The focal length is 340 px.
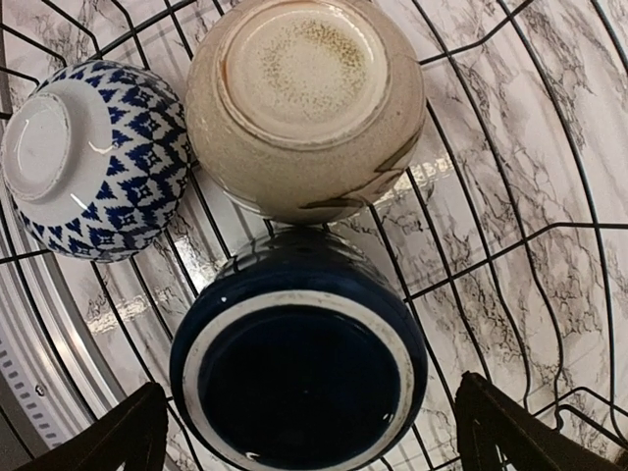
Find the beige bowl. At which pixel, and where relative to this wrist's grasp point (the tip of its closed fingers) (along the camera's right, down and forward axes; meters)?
[304, 98], offset (-0.002, -0.095, 0.010)

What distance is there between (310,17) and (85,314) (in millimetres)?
226

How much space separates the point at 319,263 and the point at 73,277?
0.641 feet

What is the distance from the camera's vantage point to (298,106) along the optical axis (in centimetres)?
10.4

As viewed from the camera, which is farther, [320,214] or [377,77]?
[320,214]

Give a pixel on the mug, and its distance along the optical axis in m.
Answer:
(299, 368), 0.090 m

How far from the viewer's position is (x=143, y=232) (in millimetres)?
154

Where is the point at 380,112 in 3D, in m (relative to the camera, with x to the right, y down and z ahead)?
(0.025, -0.040, 0.106)

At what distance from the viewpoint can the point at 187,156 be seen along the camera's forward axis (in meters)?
0.16

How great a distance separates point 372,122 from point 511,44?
0.578ft

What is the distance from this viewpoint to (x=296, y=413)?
91 millimetres

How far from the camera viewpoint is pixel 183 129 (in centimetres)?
15.8

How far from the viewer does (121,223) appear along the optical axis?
0.14 meters

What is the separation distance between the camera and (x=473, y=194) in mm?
193

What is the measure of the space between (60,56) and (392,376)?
0.936 ft

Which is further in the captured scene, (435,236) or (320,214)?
(435,236)

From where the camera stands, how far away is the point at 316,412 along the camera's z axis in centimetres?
9.1

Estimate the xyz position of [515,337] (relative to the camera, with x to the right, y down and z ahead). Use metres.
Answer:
(0.148, 0.073, 0.201)

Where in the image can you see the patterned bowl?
[83, 157]

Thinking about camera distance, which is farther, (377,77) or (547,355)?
(547,355)
